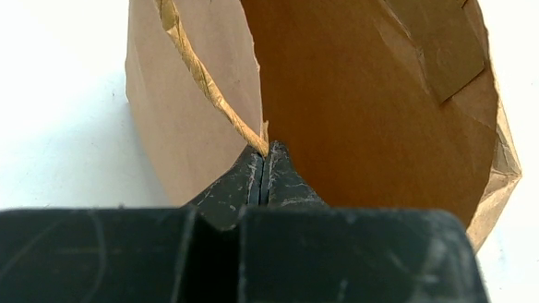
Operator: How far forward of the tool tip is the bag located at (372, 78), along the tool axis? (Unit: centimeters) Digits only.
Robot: 10.2
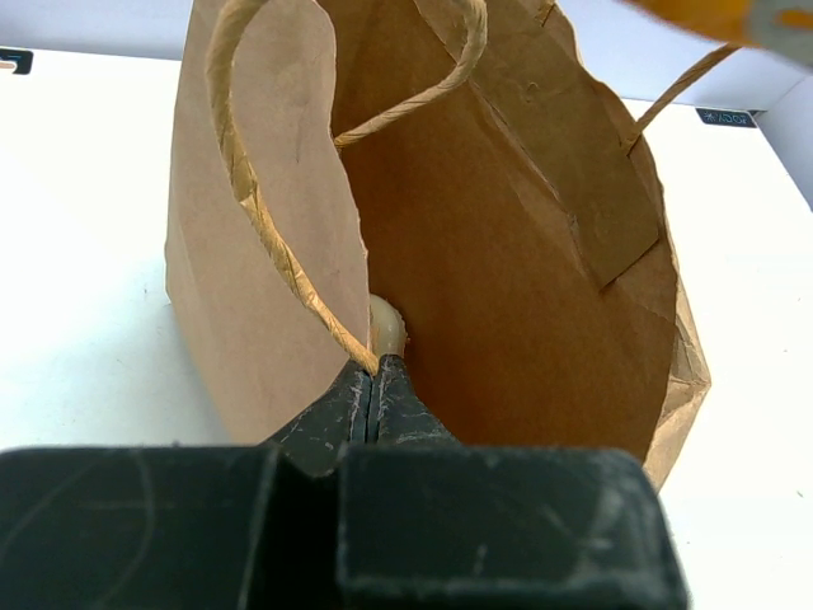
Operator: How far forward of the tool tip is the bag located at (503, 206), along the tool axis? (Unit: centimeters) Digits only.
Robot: 12.1
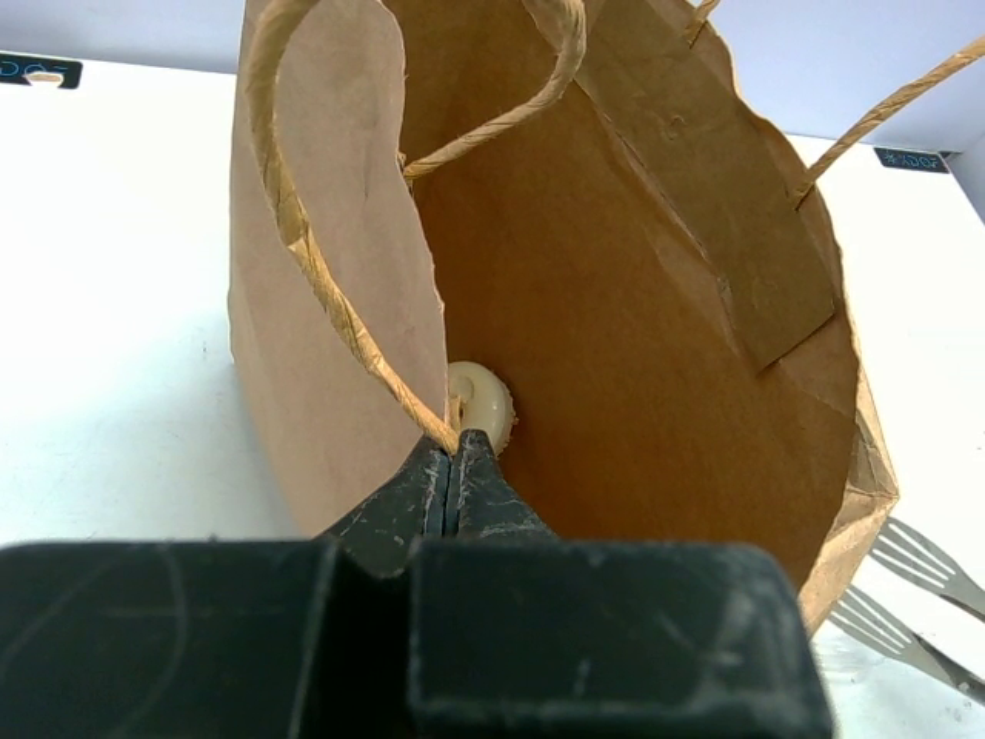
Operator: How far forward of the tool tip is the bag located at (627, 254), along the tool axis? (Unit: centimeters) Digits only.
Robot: 12.1
